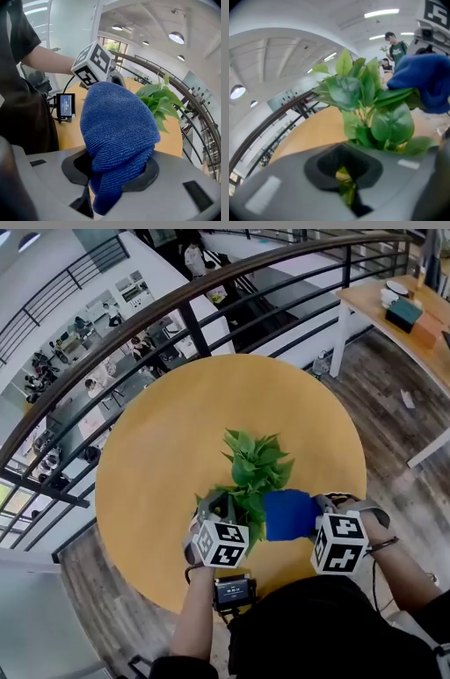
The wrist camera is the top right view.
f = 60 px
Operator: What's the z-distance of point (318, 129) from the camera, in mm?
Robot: 416
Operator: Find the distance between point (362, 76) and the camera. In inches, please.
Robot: 4.6
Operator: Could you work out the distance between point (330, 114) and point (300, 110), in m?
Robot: 0.470
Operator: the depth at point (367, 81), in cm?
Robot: 11.3
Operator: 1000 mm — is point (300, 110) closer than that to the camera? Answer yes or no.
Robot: yes
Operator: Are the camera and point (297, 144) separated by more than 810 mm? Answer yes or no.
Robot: no
